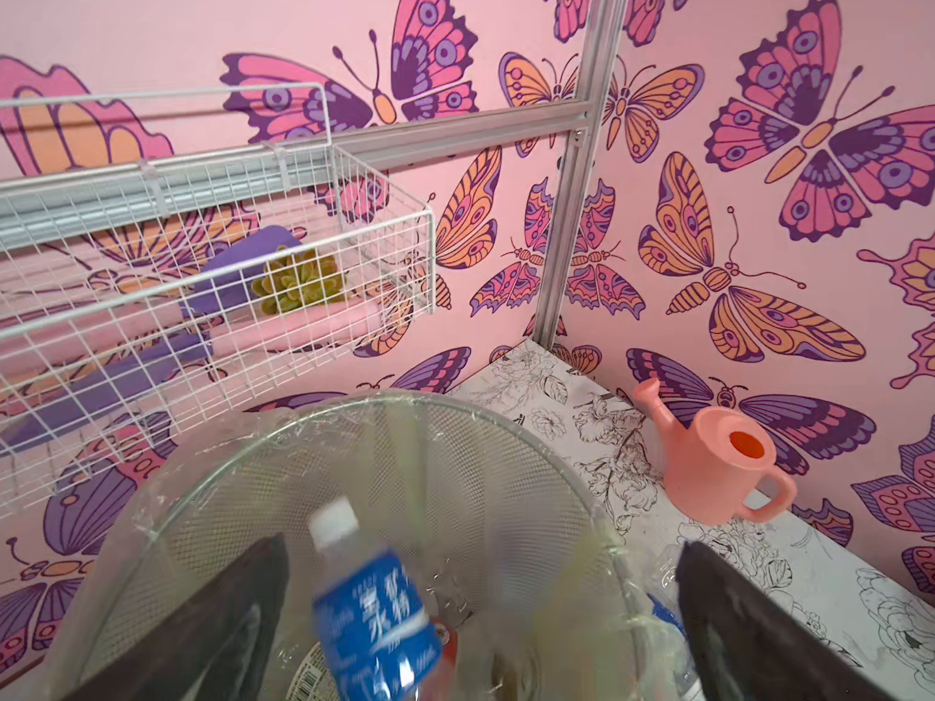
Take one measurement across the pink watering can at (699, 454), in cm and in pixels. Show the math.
Physical size ≈ 13.6 cm
Edge pixels: (664, 474), (757, 423)
Size in the image = √((757 − 664)² + (474 − 423)²) = 106 px
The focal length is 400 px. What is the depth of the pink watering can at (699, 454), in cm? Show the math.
Distance = focal length × physical size ÷ size in the image = 400 × 13.6 ÷ 106 = 51.3 cm
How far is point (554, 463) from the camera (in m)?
0.263
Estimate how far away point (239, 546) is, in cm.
26.3
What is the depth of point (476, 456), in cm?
30.2
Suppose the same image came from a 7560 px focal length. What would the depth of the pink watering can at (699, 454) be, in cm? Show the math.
Distance = focal length × physical size ÷ size in the image = 7560 × 13.6 ÷ 106 = 970.0 cm
